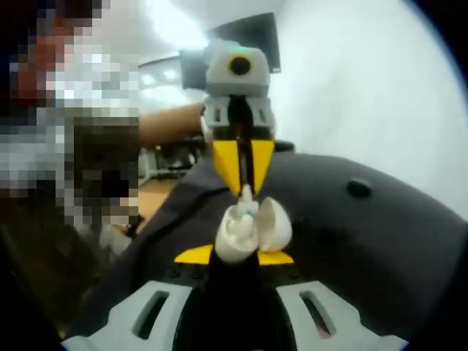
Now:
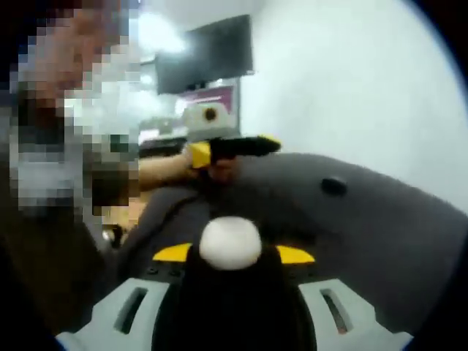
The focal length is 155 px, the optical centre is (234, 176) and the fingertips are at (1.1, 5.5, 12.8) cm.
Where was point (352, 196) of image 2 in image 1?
[377, 200]
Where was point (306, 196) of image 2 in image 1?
[331, 197]
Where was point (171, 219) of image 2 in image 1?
[191, 214]
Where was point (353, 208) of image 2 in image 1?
[378, 213]
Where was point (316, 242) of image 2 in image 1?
[339, 247]
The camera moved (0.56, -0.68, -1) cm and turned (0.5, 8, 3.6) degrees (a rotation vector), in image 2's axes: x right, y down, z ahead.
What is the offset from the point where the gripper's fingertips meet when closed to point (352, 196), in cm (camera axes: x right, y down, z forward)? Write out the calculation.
Same point in image 1: (377, 200)
Lens distortion: too large to triangulate
Depth: about 23.1 cm
Right of the camera: about 22.5 cm
Down from the camera: about 3.8 cm
Offset = (right, down, depth) - fingertips = (22.5, 3.8, 23.1) - (1.1, 5.5, 12.8) = (21.4, -1.7, 10.3) cm
Between the fingers? no
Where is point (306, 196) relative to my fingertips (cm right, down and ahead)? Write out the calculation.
Same point in image 1: (331, 197)
Lens distortion: too large to triangulate
Depth: about 25.3 cm
Right of the camera: about 12.6 cm
Down from the camera: about 3.5 cm
Offset = (right, down, depth) - fingertips = (12.6, 3.5, 25.3) - (1.1, 5.5, 12.8) = (11.5, -2.0, 12.5) cm
Between the fingers? no
